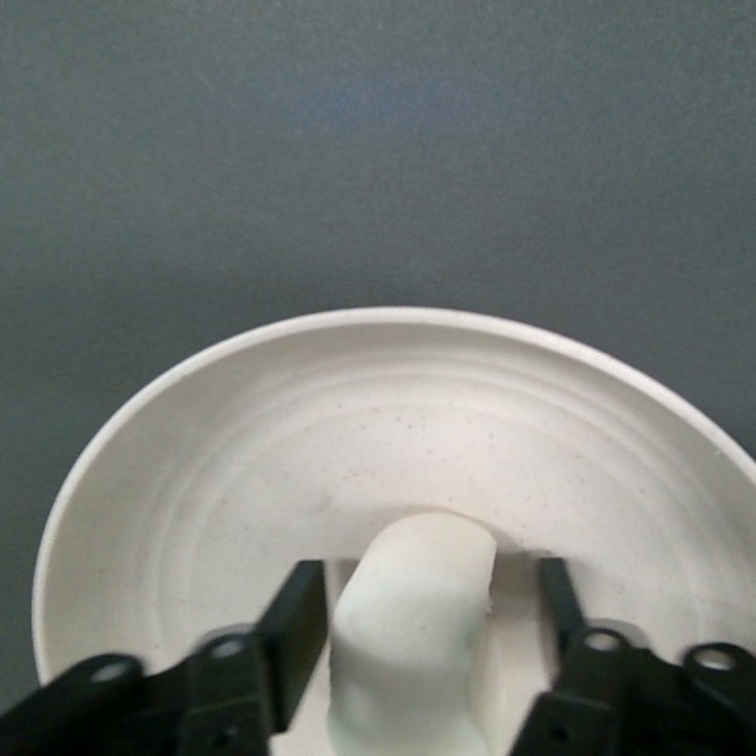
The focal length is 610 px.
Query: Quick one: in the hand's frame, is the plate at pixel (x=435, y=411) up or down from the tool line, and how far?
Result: 0.056 m up
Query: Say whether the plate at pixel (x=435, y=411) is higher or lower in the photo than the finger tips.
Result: higher
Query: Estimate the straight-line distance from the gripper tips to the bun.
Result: 0.037 m
